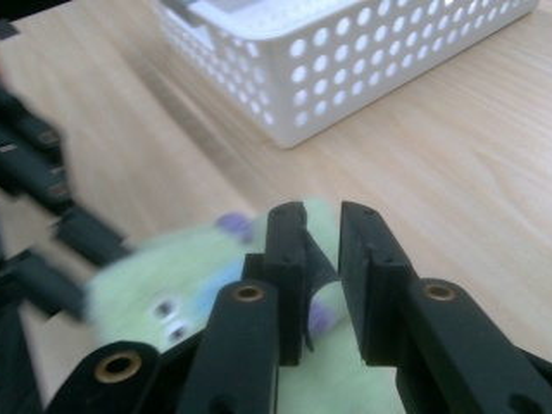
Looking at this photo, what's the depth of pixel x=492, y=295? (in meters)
0.171 meters
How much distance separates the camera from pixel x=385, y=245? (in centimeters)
7.9 centimeters
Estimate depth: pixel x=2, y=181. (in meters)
0.146 meters
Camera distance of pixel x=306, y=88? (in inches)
8.3 inches
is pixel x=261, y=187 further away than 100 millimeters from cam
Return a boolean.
true
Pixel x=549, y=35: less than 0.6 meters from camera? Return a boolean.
true
